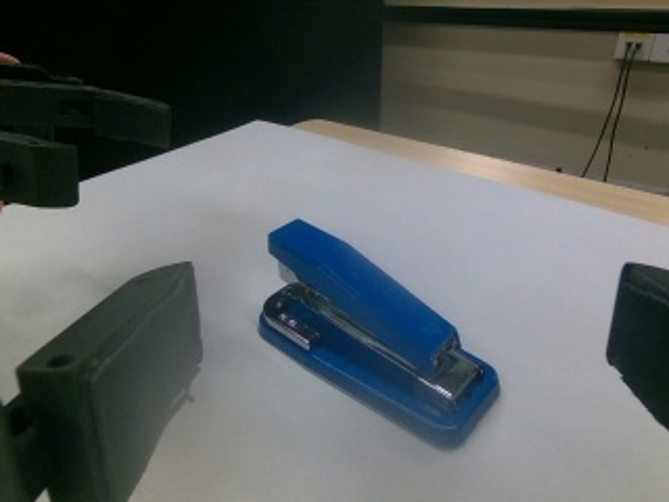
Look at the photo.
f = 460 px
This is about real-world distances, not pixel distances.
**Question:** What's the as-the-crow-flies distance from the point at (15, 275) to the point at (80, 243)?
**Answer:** 4.9 cm

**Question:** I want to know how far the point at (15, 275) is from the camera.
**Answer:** 34.4 cm

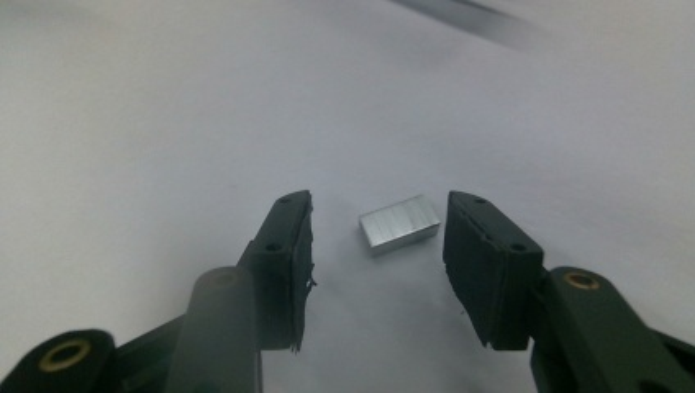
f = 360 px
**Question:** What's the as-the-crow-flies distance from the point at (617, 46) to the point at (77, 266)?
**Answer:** 24.6 cm

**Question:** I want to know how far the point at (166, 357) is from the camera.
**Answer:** 6.2 cm

